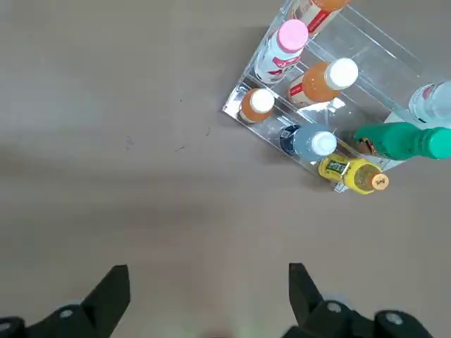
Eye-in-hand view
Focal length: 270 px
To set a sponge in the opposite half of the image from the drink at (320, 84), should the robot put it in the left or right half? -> left
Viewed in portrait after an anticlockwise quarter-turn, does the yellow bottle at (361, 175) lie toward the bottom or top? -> top
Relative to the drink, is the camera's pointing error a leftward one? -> yes
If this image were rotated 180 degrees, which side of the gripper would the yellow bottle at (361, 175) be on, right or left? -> left
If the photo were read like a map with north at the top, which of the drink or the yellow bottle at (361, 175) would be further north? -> the drink
